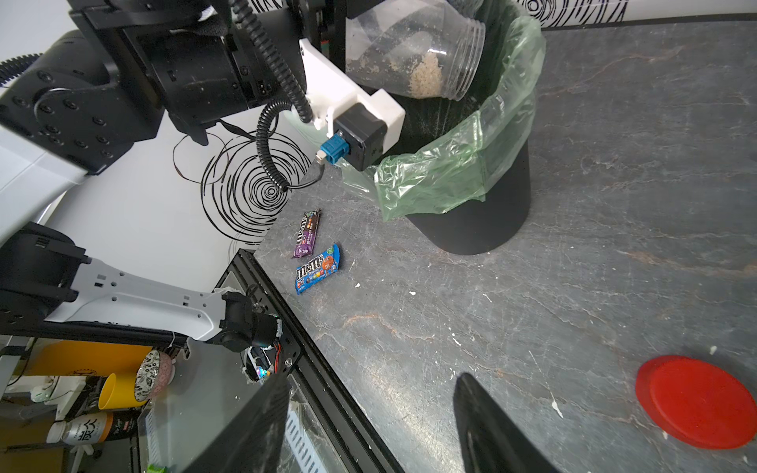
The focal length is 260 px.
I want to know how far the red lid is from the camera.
23.4 cm
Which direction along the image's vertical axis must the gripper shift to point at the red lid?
down
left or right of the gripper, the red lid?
right
